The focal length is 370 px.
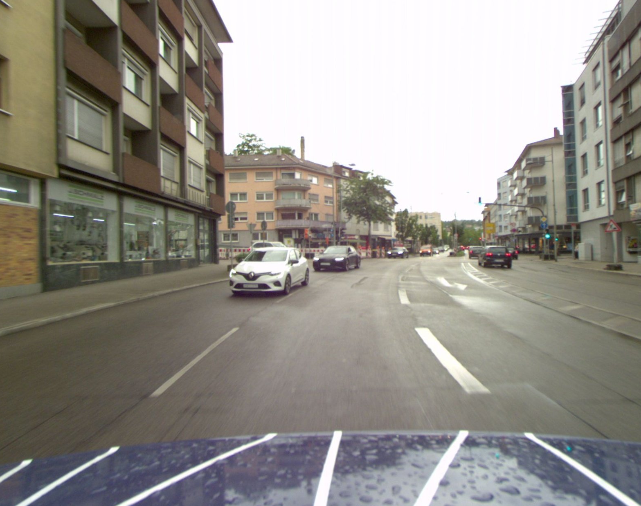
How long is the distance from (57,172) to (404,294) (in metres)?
11.1

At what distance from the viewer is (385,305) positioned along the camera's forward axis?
9642mm

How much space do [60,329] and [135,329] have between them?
1.46 m

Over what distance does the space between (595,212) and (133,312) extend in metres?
33.6

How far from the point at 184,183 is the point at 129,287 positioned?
8096mm

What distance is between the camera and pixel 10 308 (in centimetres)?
945

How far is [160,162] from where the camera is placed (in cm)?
1796

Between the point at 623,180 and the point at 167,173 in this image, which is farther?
the point at 623,180

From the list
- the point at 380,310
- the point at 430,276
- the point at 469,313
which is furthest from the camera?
the point at 430,276

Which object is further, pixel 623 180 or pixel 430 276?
pixel 623 180

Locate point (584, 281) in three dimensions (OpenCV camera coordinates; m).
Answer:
(11.20, 1.22, 15.24)

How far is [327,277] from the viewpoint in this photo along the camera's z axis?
700 inches

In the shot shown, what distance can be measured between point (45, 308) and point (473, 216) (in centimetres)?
5462

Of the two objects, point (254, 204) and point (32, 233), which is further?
point (254, 204)

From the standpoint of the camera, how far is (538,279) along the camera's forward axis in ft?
52.9

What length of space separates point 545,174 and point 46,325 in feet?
195

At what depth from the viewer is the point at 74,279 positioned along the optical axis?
12.4m

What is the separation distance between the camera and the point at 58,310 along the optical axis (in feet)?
30.6

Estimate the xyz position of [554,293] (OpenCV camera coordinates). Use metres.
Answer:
(7.41, 1.28, 11.44)

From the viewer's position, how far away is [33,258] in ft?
35.8

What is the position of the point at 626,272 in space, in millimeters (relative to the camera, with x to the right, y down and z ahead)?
(16054, 1016, 18714)

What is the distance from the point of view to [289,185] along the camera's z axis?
1968 inches

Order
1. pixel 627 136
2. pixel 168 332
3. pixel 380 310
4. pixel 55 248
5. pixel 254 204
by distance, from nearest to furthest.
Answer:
pixel 168 332
pixel 380 310
pixel 55 248
pixel 627 136
pixel 254 204
